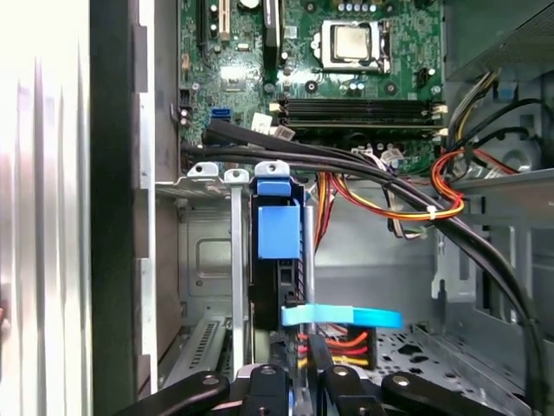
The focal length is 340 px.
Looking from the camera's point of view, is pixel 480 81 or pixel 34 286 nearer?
pixel 34 286

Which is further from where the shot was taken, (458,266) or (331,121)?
(331,121)

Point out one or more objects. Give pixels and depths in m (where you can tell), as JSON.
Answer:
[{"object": "disk", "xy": [275, 261], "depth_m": 0.174}, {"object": "blue flat cable", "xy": [346, 316]}, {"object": "drive cage", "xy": [203, 261], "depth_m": 0.319}]

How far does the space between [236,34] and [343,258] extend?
0.753 ft

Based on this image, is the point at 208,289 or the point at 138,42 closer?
the point at 138,42

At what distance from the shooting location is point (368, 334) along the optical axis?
7.08 inches

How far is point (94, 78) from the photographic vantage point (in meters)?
0.15

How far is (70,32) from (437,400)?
19.8 centimetres

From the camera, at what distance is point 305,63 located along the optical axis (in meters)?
0.31

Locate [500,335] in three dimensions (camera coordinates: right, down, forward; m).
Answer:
(0.165, 0.091, 0.250)

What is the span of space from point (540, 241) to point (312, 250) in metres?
0.15

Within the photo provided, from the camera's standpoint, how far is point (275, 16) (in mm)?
245

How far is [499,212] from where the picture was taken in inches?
9.77

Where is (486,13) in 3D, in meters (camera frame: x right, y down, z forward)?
(0.167, -0.159, 0.270)

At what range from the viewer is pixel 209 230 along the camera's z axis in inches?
12.57

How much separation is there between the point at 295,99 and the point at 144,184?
18.9 cm

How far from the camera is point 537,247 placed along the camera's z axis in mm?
222

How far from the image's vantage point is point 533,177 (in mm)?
211
